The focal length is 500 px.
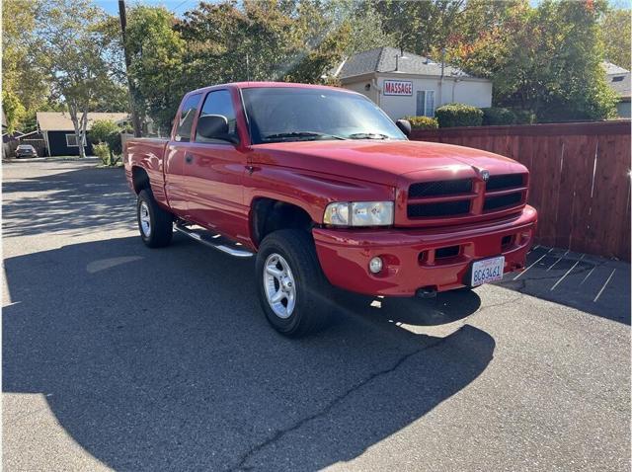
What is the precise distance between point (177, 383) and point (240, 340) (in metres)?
0.77

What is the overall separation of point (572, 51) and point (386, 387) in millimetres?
26688

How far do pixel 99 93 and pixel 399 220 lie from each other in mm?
38339

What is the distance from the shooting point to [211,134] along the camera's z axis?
464 centimetres

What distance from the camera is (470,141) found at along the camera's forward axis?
27.2 feet

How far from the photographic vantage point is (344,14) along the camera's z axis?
110 feet

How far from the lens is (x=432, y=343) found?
13.4 feet

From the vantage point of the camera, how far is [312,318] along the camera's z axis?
385 centimetres

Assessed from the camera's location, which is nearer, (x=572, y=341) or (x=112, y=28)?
(x=572, y=341)

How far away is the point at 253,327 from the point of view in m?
4.38

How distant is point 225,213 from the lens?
4.95 m

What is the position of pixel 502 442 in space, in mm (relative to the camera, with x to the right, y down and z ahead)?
(1046, 1163, 2818)

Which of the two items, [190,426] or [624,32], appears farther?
[624,32]

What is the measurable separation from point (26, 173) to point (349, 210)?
85.5 feet

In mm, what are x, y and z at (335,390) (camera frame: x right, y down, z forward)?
(129, 1034, 3355)

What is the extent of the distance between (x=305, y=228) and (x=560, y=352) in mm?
2247

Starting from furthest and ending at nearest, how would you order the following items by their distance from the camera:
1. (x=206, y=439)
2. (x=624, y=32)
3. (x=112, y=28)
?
(x=624, y=32)
(x=112, y=28)
(x=206, y=439)

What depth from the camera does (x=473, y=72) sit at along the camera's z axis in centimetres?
2758

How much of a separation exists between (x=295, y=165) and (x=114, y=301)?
100 inches

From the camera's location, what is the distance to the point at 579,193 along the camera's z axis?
6.80 meters

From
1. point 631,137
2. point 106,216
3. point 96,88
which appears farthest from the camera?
point 96,88

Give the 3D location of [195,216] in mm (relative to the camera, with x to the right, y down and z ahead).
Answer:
(-1401, -223, 5809)

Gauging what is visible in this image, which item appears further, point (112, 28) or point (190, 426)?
point (112, 28)
